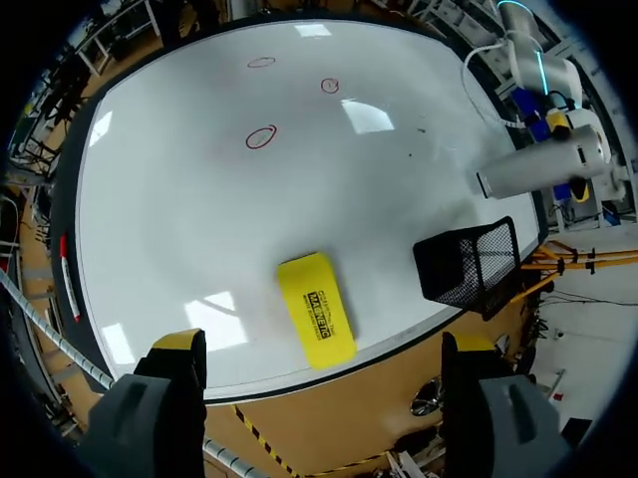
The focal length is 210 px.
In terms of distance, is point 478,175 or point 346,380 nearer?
point 478,175

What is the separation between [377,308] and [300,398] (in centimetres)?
108.7

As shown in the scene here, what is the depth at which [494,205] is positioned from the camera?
26.4cm

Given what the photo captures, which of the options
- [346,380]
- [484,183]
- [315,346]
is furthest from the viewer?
[346,380]

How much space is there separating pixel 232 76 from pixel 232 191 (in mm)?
190

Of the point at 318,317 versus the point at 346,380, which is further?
the point at 346,380

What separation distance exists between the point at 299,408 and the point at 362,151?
4.202 ft

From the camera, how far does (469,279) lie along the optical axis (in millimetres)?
150

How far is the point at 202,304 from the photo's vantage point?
0.187m

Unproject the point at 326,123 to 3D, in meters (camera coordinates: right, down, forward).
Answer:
(0.003, -0.144, 0.223)

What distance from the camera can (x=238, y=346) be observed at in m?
0.191

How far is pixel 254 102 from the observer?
0.211 m

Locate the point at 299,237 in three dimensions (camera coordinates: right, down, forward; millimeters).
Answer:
(-25, -6, 209)

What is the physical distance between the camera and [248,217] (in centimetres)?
20.2

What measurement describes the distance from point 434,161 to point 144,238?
38.3 cm

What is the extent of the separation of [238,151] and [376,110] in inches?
7.32

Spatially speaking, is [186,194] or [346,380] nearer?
[186,194]

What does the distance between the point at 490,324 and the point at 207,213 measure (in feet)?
6.126

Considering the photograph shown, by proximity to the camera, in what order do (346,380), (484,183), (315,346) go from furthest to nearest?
(346,380) → (484,183) → (315,346)

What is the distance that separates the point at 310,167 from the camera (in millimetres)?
216

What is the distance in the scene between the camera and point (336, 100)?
0.749 feet

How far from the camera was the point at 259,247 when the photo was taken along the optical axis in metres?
0.202

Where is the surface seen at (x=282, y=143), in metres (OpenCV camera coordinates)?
(-0.046, -0.112, 0.213)
